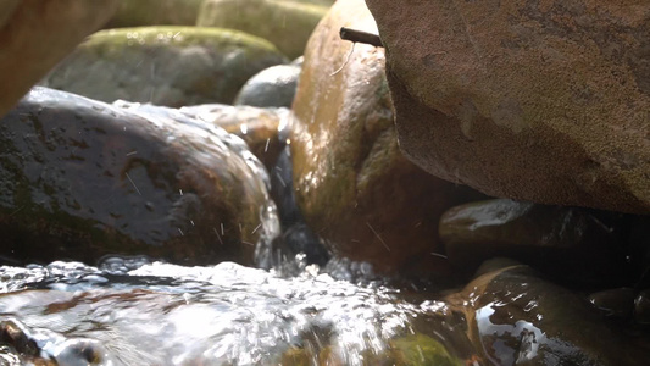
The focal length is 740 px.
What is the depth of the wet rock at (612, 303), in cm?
336.1
